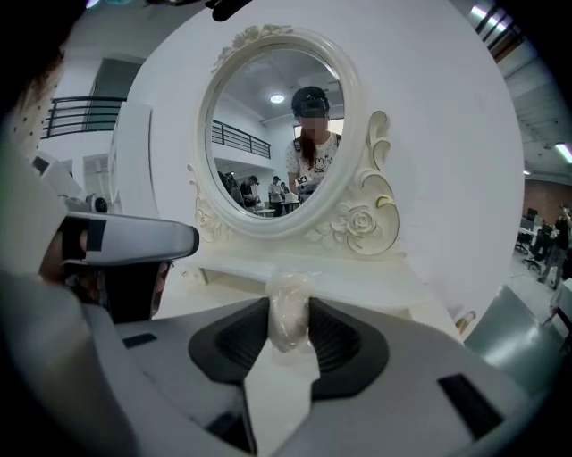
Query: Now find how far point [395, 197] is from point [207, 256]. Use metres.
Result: Around 0.527 m.
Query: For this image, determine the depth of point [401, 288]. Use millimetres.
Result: Around 188 mm.
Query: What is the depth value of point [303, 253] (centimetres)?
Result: Around 35.0 cm.
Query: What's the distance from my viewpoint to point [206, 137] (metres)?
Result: Around 0.382 m.
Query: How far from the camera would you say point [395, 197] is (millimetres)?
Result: Around 227 mm.
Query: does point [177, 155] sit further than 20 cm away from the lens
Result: Yes.
